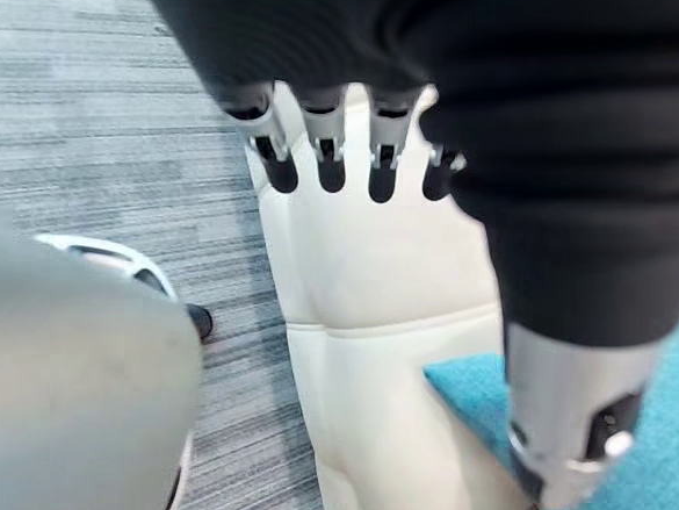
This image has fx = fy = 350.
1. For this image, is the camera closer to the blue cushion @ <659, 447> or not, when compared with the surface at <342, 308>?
Yep.
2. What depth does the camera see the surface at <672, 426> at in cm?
21.2 cm.
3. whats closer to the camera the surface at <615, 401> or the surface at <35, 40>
The surface at <615, 401>.
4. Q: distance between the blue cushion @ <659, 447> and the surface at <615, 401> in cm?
22.1 cm.
